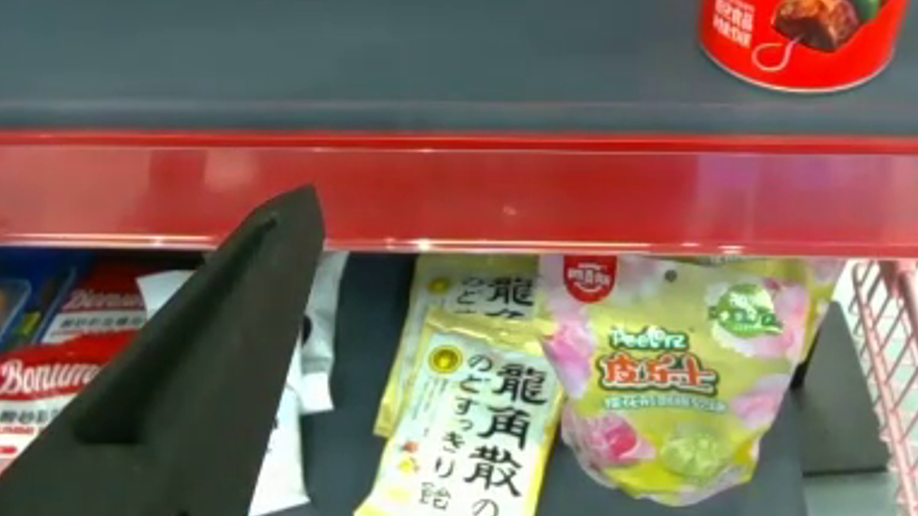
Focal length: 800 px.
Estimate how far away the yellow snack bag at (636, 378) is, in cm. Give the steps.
Real size ~ 14.8 cm
Endpoints: (556, 369), (783, 395)
Size in pixels = sqrt((783 - 556)**2 + (395 - 369)**2) = 228 px
Depth = focal length * real size / size in pixels = 800 * 14.8 / 228 = 51.9 cm
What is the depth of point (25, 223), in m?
0.271
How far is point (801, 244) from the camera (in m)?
0.260
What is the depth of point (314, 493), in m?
0.611
